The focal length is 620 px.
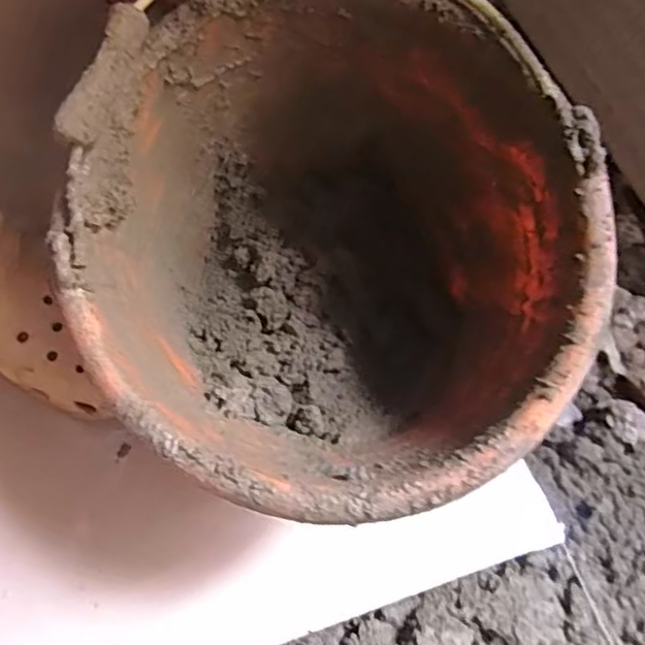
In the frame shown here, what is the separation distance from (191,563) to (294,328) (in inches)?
6.89

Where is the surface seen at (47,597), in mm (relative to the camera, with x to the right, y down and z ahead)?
(-183, 179, 410)

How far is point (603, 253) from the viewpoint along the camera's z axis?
0.300 m

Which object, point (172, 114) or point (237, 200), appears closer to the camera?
point (172, 114)

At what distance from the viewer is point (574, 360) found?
0.294 meters

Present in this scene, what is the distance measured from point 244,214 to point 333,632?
0.304 m

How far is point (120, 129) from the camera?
1.058 ft

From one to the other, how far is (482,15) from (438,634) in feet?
1.236

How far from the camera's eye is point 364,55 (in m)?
0.369

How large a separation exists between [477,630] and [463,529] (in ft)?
0.204

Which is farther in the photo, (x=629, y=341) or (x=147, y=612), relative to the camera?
(x=629, y=341)

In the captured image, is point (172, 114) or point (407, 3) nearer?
point (407, 3)

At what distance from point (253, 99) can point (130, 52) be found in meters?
0.108

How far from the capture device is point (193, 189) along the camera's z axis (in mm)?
421

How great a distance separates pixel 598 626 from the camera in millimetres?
450

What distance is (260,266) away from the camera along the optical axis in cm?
44.7

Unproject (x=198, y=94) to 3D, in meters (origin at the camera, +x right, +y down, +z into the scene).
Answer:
(-0.078, -0.143, 0.369)

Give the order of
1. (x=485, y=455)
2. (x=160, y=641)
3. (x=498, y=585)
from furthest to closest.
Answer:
(x=498, y=585), (x=160, y=641), (x=485, y=455)

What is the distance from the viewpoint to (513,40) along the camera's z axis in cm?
31.0

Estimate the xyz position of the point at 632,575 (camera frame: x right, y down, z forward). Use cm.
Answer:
(22.2, 18.1, 49.8)

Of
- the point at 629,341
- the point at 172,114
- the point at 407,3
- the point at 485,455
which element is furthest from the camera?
the point at 629,341

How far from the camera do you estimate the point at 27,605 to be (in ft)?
1.332

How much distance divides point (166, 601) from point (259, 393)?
15.9 centimetres
